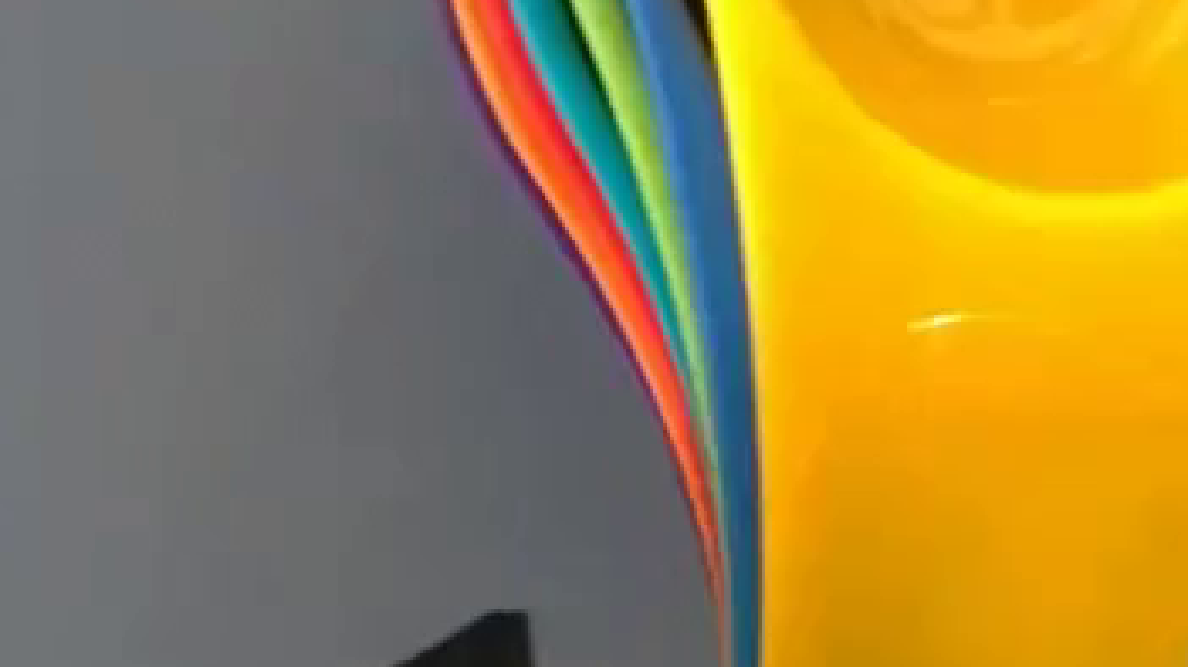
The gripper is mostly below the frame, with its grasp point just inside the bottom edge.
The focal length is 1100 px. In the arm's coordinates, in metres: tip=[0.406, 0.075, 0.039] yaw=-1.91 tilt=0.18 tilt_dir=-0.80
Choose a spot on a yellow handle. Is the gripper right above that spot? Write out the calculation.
Yellow handle: pixel (993, 628)
Going straight down, the gripper lands at: (827, 657)
Gap right in the picture: about 0.007 m
Gap up in the picture: about 0.013 m
Picture right, in the arm's axes = (cos(yaw), sin(yaw)) = (cos(-1.91), sin(-1.91)) = (-0.333, -0.943)
Picture up, in the arm's axes = (-sin(yaw), cos(yaw)) = (0.943, -0.333)
Move = gap right * picture right + gap up * picture up = 0.007 * (-0.333, -0.943) + 0.013 * (0.943, -0.333) = (0.010, -0.011) m
Goal = tip + move = (0.406, 0.075) + (0.010, -0.011) = (0.416, 0.064) m
Length of the move = sqrt(0.010^2 + (-0.011)^2) = 0.015 m
Lined up (within 0.02 m)? 0.015 < 0.02, so yes
